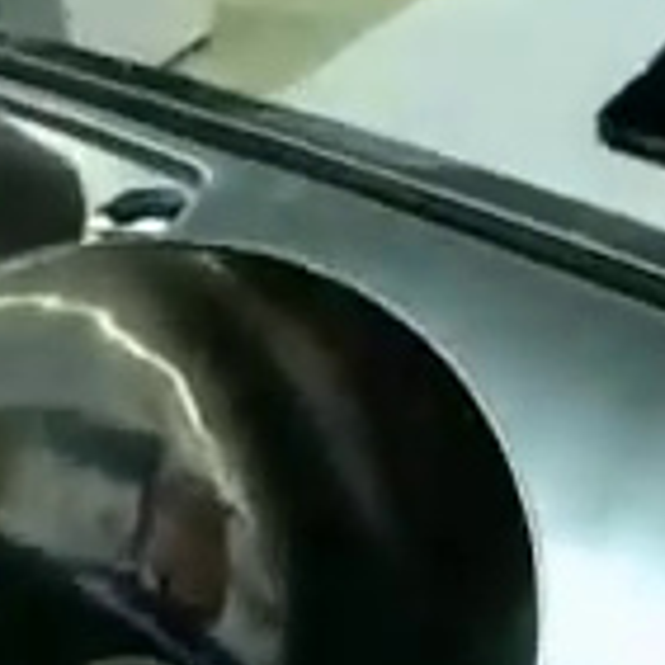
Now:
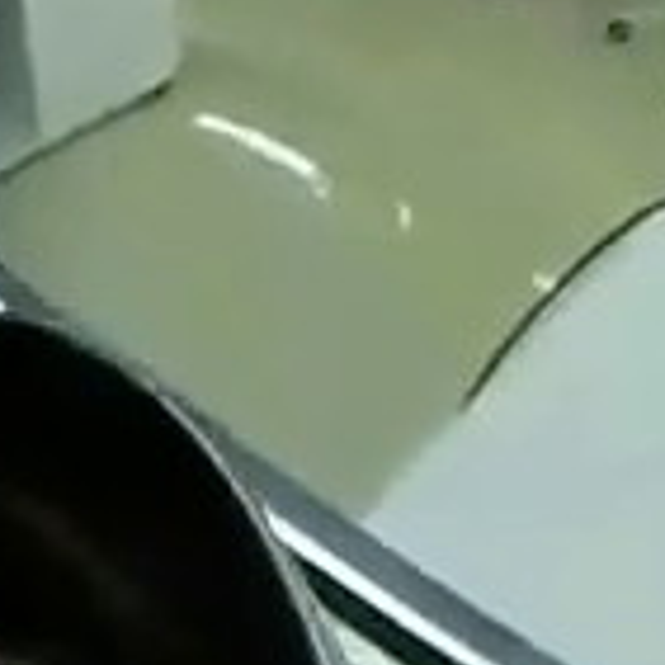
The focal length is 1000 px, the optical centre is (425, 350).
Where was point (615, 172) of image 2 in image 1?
hidden
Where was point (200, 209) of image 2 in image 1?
hidden
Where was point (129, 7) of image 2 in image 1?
out of view
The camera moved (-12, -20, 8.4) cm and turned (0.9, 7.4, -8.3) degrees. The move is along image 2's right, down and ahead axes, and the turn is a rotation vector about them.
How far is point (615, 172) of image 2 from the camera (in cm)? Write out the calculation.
Match in image 1: hidden, so can't triangulate
Estimated depth ≈ 202.9 cm
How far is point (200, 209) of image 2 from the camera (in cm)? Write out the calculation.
Match in image 1: hidden, so can't triangulate
Estimated depth ≈ 180.6 cm
